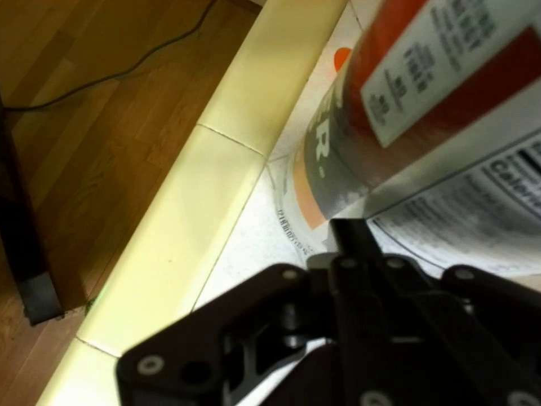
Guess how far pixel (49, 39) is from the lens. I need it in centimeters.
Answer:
118.3 centimeters
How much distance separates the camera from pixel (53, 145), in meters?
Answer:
1.126 meters
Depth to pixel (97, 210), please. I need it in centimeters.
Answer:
111.4 centimeters
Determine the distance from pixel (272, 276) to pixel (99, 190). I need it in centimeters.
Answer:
111.2 centimeters
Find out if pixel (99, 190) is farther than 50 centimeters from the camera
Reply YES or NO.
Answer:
YES
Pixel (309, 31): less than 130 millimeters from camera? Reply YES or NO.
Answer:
NO
